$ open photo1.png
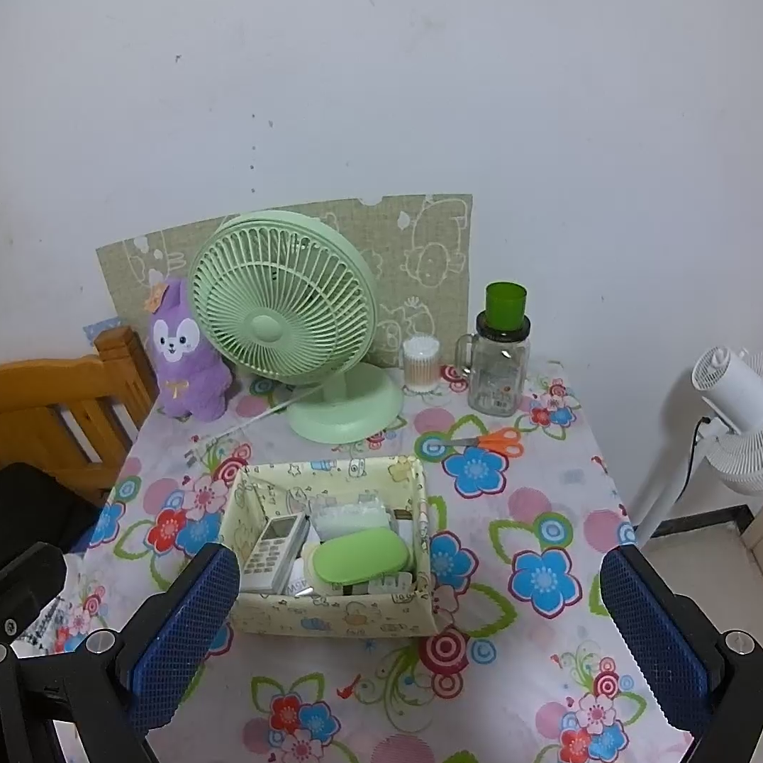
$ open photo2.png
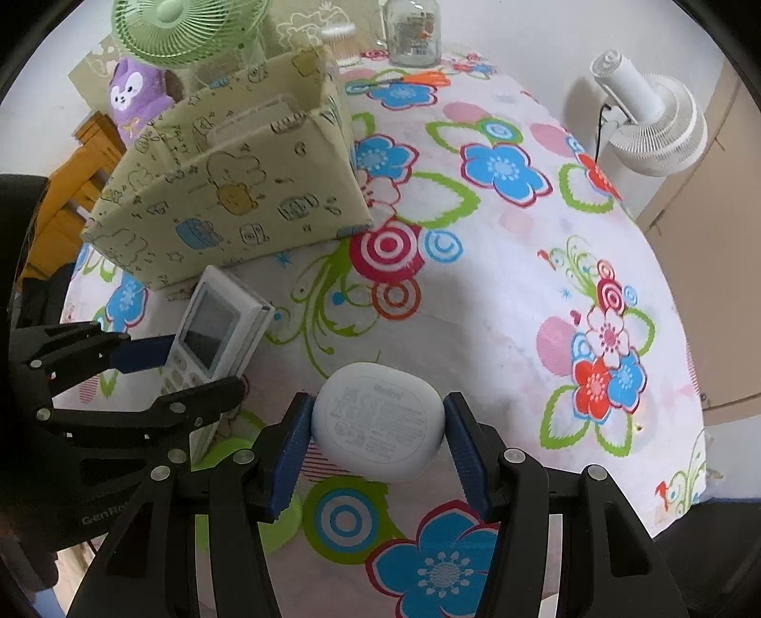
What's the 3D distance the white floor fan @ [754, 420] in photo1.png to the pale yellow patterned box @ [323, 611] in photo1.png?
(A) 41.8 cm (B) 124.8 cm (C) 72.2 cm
C
